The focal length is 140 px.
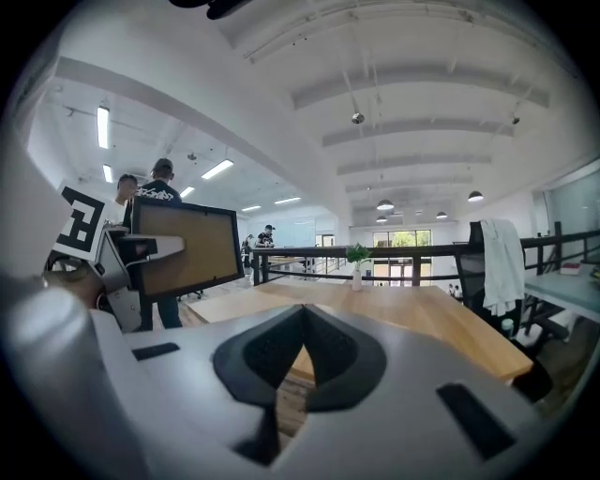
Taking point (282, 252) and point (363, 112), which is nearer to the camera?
point (282, 252)

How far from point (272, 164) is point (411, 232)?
635.2 cm

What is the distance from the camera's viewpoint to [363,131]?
276.6 cm

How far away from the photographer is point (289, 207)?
6190mm

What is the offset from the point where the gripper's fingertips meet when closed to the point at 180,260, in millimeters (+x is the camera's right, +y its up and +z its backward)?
(-178, 16, -65)

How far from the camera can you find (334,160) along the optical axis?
3953 millimetres

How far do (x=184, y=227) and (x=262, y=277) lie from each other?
1.437m

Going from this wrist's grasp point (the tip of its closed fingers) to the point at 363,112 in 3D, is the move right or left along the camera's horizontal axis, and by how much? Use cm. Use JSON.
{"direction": "right", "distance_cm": 120.5}

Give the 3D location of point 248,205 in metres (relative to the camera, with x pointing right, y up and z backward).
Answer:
(-2.610, 1.420, -6.396)

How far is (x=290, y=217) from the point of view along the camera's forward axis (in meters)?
6.176

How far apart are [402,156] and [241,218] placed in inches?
271.28

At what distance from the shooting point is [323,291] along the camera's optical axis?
0.847 meters

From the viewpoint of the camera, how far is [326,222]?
5836 mm

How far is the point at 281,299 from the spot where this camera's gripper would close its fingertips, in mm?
689

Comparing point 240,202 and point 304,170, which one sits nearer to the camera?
point 304,170

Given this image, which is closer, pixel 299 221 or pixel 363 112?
pixel 363 112

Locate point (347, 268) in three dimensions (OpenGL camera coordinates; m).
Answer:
(1.512, -1.148, -4.716)

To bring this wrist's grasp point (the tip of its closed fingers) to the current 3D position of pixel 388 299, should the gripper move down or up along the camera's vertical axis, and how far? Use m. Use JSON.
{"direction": "down", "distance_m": 0.276}

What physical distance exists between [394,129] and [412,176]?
2440mm

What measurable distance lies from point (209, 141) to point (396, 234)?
24.150 ft

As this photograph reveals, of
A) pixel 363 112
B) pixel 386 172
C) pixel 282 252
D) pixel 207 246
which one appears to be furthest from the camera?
pixel 386 172

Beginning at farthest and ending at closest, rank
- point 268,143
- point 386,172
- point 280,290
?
1. point 386,172
2. point 268,143
3. point 280,290

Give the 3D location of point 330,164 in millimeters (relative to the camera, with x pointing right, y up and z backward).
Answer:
(813, 2167, -4003)

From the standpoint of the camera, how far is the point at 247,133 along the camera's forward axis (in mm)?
1312

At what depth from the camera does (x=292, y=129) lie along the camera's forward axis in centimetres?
217.4

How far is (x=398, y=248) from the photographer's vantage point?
0.894 metres

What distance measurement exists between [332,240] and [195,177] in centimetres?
580.4
